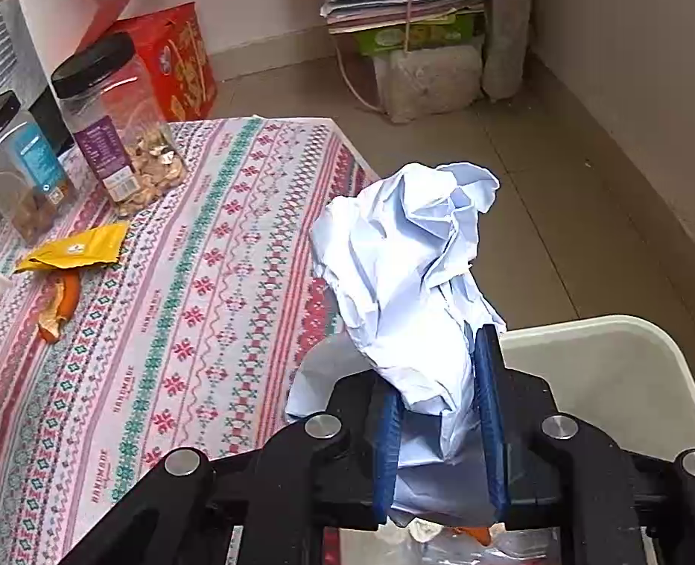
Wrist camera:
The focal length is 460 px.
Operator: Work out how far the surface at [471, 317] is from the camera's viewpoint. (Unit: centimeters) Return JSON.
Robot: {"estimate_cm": 11.2}
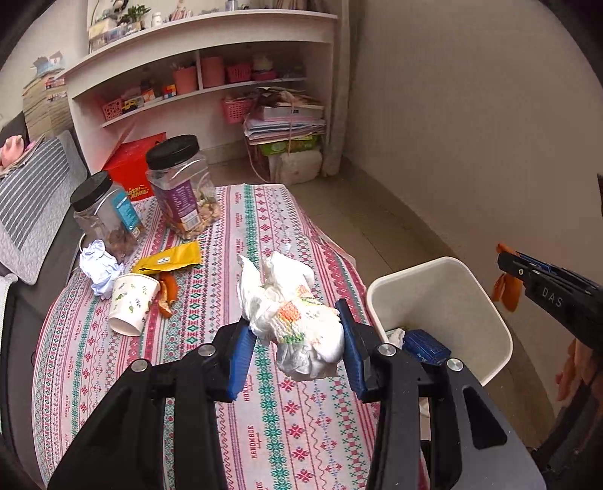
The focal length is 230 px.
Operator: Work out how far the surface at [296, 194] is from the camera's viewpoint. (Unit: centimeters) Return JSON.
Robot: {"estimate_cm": 94.9}
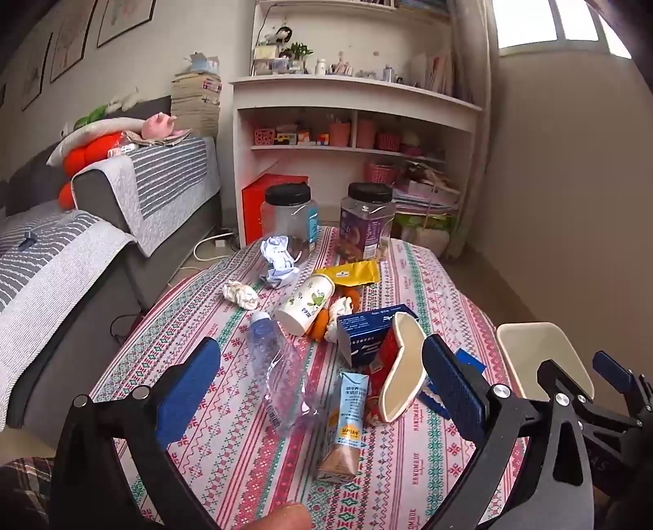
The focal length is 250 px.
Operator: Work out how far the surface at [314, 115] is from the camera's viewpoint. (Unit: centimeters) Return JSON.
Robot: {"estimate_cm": 108.7}
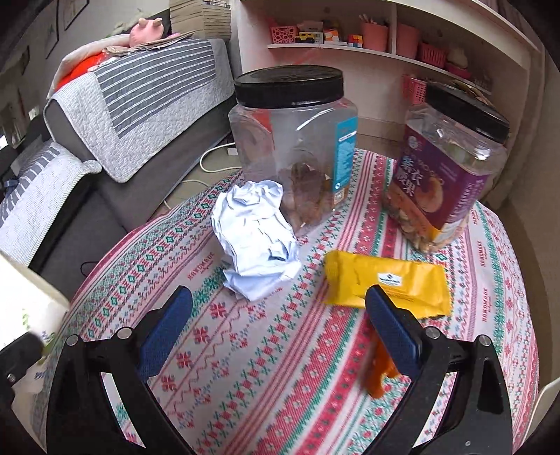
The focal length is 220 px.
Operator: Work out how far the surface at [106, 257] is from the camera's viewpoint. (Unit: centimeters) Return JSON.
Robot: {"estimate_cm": 22.4}
